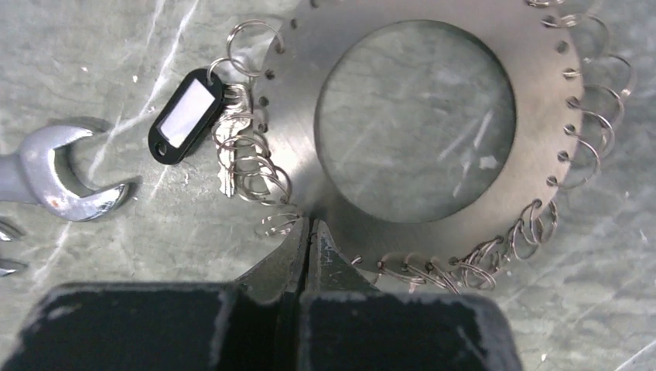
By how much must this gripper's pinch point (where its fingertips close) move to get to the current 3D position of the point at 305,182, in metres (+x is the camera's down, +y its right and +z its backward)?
(-0.020, -0.004, -0.007)

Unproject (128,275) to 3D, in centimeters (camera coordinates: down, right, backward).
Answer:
(4.8, -10.8, -17.9)

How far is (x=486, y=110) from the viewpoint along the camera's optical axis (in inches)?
5.75

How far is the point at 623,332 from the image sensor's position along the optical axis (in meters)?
0.176

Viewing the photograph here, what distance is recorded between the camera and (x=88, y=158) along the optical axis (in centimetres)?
16.1

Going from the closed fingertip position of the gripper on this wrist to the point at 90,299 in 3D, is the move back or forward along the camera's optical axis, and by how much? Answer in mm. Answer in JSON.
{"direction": "back", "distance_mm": 116}

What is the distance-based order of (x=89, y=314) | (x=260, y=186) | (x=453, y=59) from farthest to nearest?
1. (x=260, y=186)
2. (x=453, y=59)
3. (x=89, y=314)

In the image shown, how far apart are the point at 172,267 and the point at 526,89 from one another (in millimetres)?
191

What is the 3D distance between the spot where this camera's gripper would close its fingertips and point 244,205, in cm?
3.9

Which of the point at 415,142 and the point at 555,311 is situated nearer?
the point at 415,142

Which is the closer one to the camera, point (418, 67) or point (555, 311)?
point (418, 67)

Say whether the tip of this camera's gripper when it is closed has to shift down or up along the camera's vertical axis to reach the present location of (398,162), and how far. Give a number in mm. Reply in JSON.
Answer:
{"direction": "up", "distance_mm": 29}

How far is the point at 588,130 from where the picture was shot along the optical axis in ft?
0.481

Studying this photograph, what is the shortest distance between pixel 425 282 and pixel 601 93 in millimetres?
115

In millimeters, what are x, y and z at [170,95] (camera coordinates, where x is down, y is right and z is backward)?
(-42, -71, -150)

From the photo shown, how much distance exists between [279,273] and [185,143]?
9.4 centimetres

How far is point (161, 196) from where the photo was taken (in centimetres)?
16.5

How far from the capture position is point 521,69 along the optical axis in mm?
138

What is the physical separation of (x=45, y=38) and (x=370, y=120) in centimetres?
14.8

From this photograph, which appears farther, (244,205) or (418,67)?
(244,205)

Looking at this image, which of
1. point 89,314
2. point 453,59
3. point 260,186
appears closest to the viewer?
point 89,314

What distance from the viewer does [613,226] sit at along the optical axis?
159mm

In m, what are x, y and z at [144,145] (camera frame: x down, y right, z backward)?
(-0.020, -0.087, -0.158)

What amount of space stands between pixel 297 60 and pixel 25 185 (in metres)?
0.143

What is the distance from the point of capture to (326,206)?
0.159 m

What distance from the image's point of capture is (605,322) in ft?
0.573

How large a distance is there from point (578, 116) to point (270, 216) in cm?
14.4
